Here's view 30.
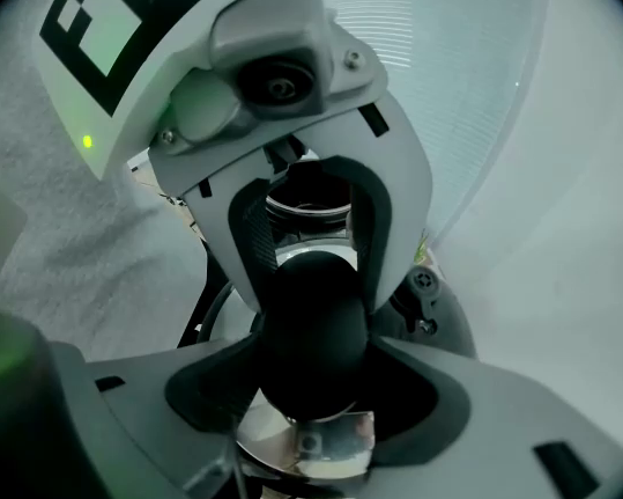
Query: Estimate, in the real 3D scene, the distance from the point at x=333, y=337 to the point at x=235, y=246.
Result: 0.074 m
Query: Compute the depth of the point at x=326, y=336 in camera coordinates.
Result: 0.078 m
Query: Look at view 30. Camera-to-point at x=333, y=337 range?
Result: 0.077 m
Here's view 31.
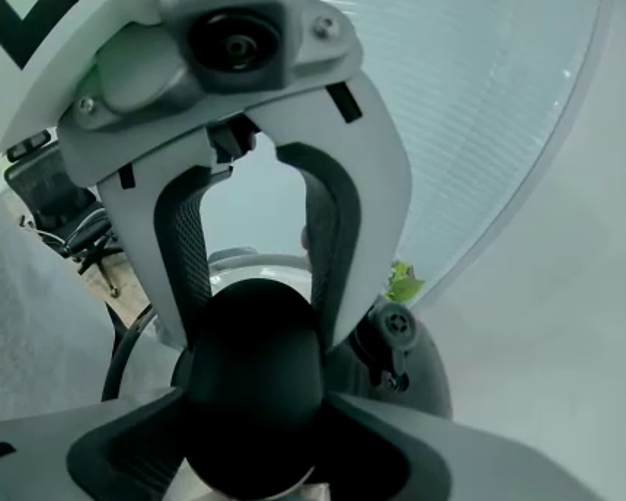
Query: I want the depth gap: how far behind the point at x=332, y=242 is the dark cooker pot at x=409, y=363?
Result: 0.040 m
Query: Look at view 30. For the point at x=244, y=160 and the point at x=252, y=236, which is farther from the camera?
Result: The point at x=252, y=236
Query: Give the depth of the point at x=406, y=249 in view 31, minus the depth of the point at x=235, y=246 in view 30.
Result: 0.551 m
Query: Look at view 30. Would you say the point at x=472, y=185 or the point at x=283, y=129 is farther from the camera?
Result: The point at x=472, y=185
